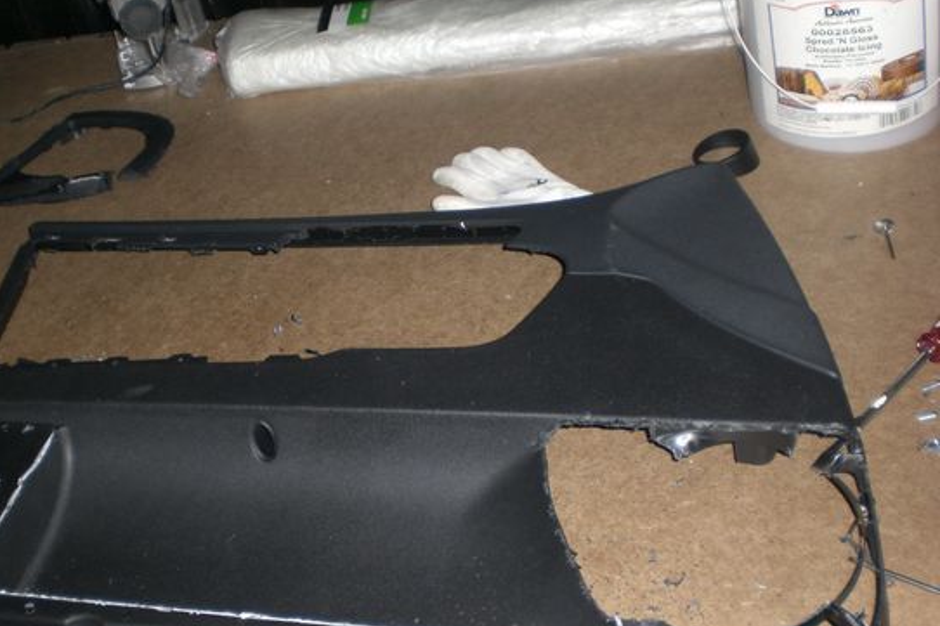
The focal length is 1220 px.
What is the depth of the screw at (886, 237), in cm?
122.5
